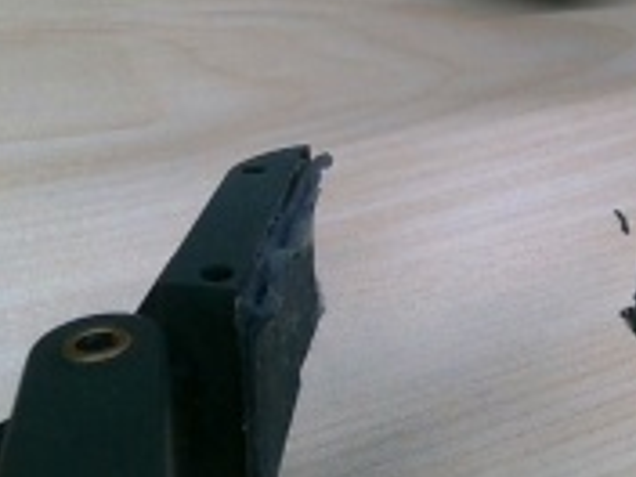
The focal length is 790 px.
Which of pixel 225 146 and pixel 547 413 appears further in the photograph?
pixel 225 146

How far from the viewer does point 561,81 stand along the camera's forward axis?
186mm

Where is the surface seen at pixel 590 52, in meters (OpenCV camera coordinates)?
(0.071, -0.048, 0.195)

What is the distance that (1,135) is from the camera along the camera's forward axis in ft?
0.507

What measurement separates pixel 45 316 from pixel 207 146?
4.5 centimetres

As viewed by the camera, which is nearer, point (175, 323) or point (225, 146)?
point (175, 323)

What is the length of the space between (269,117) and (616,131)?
82 mm

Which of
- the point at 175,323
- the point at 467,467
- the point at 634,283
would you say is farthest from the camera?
the point at 634,283

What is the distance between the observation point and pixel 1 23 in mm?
171

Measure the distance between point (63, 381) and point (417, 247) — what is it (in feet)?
0.306

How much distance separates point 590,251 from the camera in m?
0.157

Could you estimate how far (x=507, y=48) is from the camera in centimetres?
19.0

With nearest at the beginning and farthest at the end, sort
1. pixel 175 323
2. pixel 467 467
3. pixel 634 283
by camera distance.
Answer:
pixel 175 323, pixel 467 467, pixel 634 283

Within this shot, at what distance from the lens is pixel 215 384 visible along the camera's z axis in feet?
0.249

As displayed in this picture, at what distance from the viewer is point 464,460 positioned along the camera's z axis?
5.07 inches

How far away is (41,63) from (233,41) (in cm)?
4.0

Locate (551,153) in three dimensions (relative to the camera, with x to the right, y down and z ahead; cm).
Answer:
(5.3, -1.9, 17.2)

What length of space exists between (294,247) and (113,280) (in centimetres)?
6.2

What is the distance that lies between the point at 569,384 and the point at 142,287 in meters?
0.077

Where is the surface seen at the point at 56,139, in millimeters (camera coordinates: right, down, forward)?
(-49, -19, 155)

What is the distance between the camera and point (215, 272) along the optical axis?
0.255ft

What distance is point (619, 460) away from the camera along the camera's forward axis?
132 mm
